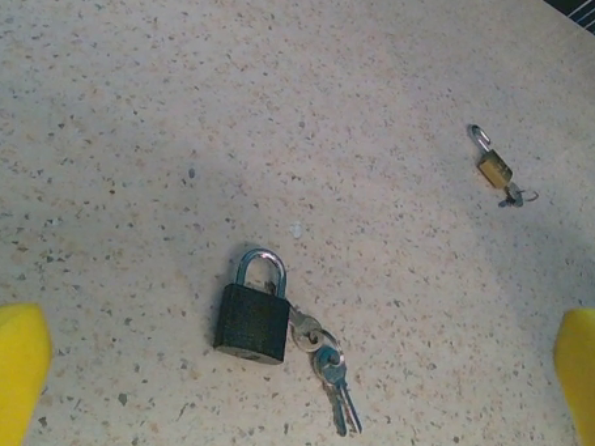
Q: Looking from the camera, on which side of the small silver key seen at (328,359) would you find the small brass padlock seen at (492,165), left or right?
A: right
Q: If the small brass padlock seen at (492,165) and the black padlock seen at (254,318) got mixed up and traded places, where would the black padlock seen at (254,318) sit relative to the small brass padlock seen at (492,165) afterward, left or right?
A: right
Q: If a lamp at the camera lit two equally pale objects, which would get more light, the black padlock seen at (254,318) or the small brass padlock seen at (492,165)?
A: the black padlock
